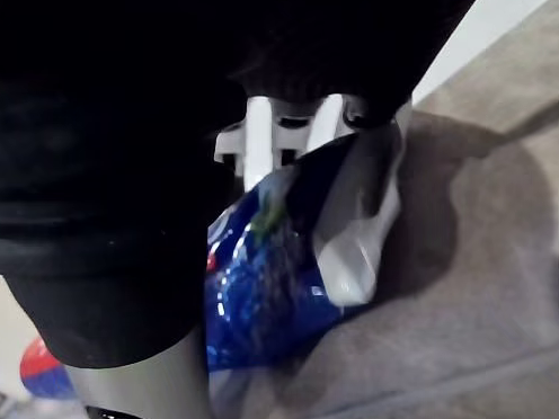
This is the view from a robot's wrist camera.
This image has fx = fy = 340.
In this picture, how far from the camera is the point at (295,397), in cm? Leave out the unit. 9.4
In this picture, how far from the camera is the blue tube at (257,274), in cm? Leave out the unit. 10.3
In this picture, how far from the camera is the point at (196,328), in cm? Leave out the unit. 7.1
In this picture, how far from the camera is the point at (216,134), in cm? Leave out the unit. 6.2
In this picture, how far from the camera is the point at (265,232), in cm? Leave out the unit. 10.7
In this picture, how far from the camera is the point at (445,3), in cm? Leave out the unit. 6.8
